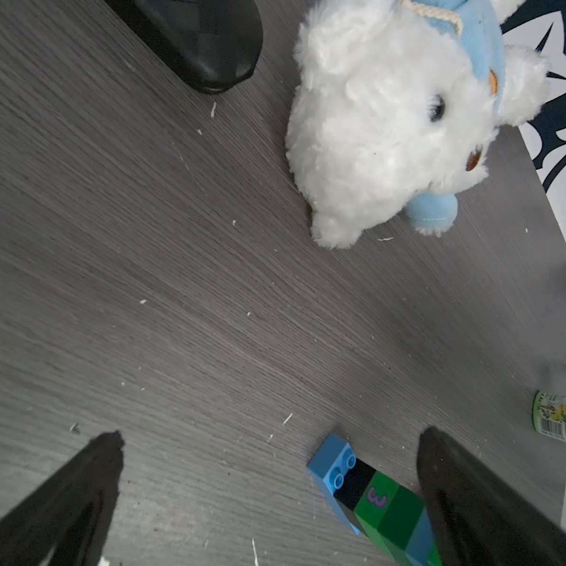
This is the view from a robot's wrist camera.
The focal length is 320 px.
**How far forward of the tool tip is the green brick at pixel (404,510), along the tool axis?**
Around 5.0 centimeters.

**What lateral offset separates the green brick at pixel (404,510) from the gripper's fingertips?**
Right 8.6 centimeters.

**To line the tool tip up with the green brick at pixel (404,510), do you move up or down in the image?**
Down.

